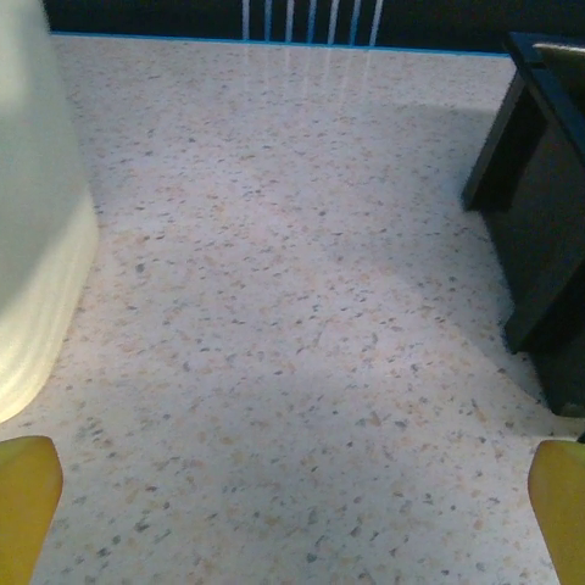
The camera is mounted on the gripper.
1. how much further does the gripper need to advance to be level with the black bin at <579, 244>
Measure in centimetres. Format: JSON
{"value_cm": 8.2}
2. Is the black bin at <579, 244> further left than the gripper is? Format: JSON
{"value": false}
